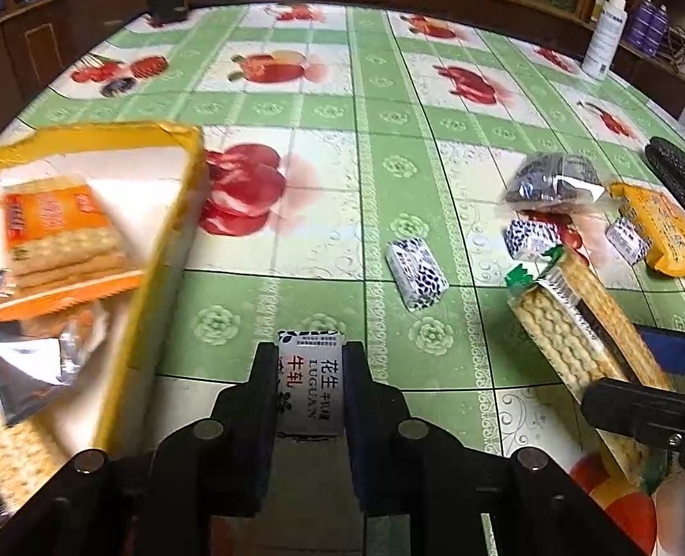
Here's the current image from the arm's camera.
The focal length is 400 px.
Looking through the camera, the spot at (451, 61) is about 15.7 inches away.
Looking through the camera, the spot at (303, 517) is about 5.1 inches away.
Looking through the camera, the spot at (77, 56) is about 38.9 inches away.
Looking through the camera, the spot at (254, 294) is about 7.3 inches away.
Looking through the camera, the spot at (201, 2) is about 19.0 inches away.
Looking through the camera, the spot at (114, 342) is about 6.1 inches away.
